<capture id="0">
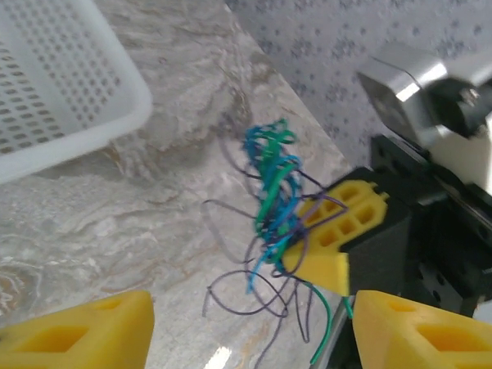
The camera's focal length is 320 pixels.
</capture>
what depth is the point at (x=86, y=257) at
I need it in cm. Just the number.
30.2
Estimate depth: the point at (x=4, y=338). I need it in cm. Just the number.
6.5
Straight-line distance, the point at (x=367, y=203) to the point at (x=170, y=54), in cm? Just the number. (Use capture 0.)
40.4
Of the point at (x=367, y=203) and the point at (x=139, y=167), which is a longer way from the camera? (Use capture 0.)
point at (x=139, y=167)
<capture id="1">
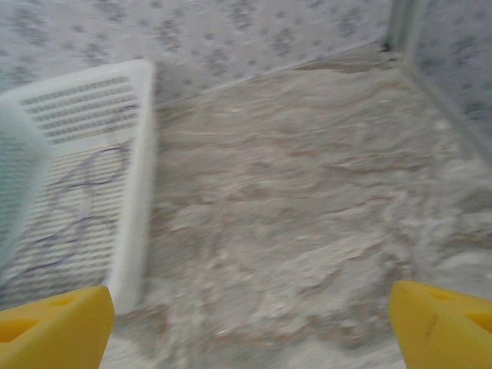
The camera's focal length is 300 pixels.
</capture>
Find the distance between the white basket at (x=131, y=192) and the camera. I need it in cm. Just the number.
27.2
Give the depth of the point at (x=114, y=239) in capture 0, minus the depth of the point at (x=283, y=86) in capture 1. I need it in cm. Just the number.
-16.2
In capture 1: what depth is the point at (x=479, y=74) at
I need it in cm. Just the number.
39.7
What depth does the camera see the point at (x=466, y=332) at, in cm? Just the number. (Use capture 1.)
6.2
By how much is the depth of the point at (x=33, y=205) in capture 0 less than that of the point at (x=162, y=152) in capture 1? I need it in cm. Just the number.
15.5
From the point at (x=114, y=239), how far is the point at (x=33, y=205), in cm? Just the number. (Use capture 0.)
7.9
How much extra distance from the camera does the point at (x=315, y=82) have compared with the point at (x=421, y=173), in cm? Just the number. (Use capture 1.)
12.9
